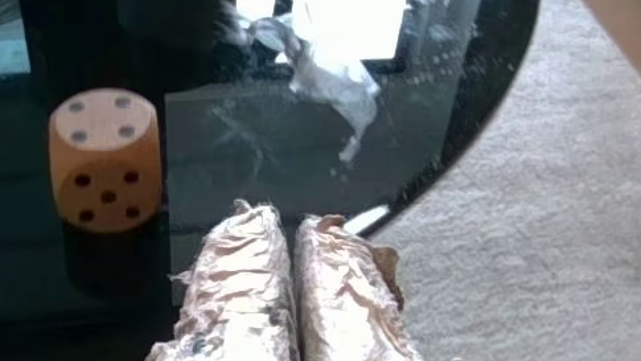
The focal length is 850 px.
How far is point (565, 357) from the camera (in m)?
0.910
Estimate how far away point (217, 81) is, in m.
0.494
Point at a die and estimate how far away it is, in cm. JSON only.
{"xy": [102, 124], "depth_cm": 38.3}
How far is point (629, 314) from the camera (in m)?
0.951
